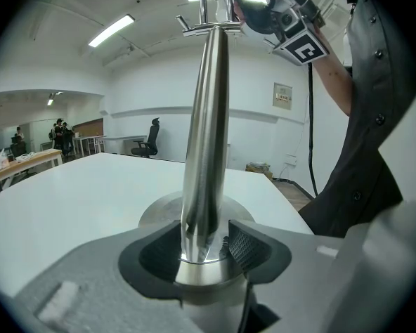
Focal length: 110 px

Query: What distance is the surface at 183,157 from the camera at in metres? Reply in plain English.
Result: In this image, the depth of the surface at 183,157 is roughly 2.68 m.
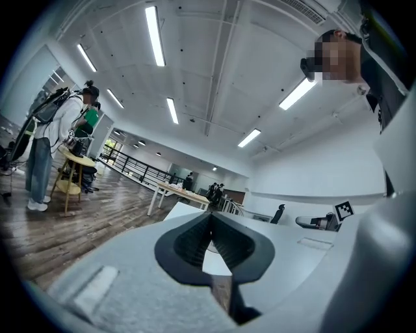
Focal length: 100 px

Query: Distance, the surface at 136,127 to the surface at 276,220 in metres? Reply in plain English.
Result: As the crow flies, the surface at 136,127 to the surface at 276,220 is 6.71 m.
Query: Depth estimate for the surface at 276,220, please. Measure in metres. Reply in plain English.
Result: The surface at 276,220 appears at a camera distance of 1.99 m.
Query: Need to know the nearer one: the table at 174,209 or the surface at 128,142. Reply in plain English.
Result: From the camera's viewpoint, the closer of the table at 174,209 and the surface at 128,142 is the table at 174,209.
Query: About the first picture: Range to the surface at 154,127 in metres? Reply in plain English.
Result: The scene depth at the surface at 154,127 is 2.24 m.
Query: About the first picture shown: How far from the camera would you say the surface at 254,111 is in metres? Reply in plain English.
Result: From the look of it, the surface at 254,111 is 2.04 m from the camera.
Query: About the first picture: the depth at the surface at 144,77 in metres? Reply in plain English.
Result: The distance from the camera to the surface at 144,77 is 2.05 m.
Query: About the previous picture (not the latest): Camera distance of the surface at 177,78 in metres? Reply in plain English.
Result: From where the picture was taken, the surface at 177,78 is about 2.01 m away.
